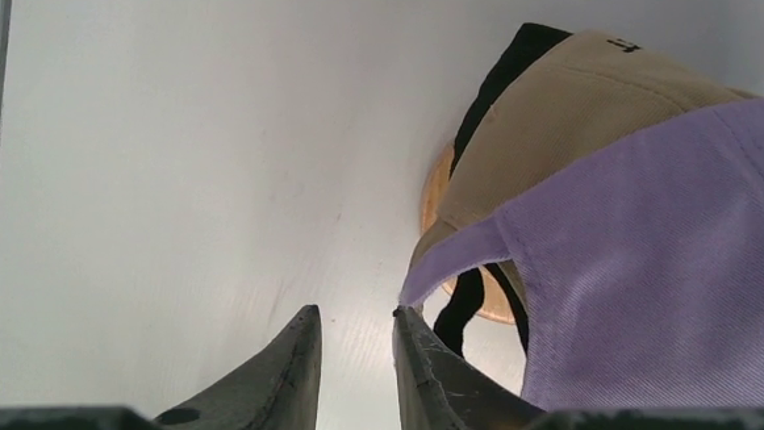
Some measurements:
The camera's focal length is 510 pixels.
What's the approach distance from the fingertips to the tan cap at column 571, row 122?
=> 2.3 in.
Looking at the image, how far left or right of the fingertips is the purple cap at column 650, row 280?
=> 3.1 in to the right.
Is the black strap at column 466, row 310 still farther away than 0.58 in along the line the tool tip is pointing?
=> Yes.
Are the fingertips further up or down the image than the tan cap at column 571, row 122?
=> Down.
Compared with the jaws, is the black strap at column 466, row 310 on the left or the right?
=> Right.
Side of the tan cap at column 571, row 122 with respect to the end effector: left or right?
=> Right.
